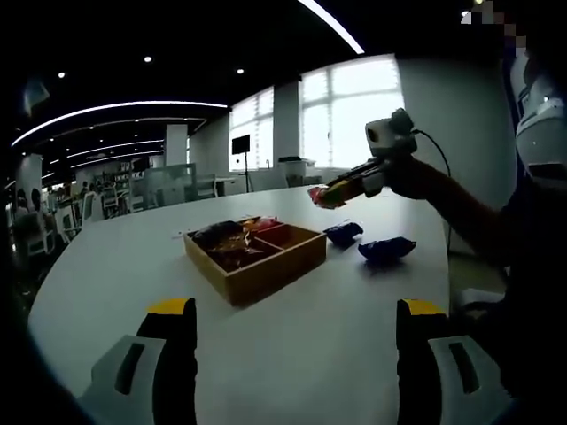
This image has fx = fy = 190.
Which lies at the greater depth: the surface at x=359, y=326 or the surface at x=181, y=207?
Answer: surface at x=181, y=207
Using depth, how far is the surface at x=359, y=326 from the surface at x=252, y=172? [metres] Digits only.
Answer: 1.726
Which is closer to the camera if you compare the surface at x=404, y=287 and the surface at x=213, y=243?
Answer: surface at x=404, y=287
Please give distance of the surface at x=404, y=287 from the surface at x=387, y=74. [metres] Digits only.
Answer: 2.729
Who's farther from the camera here, the surface at x=252, y=172 or the surface at x=253, y=152?
Answer: surface at x=253, y=152
